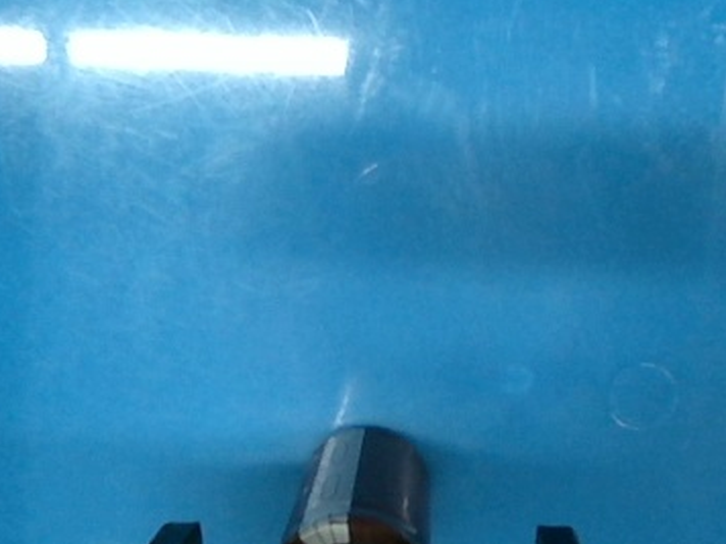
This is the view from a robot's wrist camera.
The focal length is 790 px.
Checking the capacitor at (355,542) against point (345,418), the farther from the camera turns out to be point (345,418).
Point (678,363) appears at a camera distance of 17.7 centimetres.
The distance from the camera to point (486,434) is 18.3 centimetres.
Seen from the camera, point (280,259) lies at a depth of 17.9 centimetres.
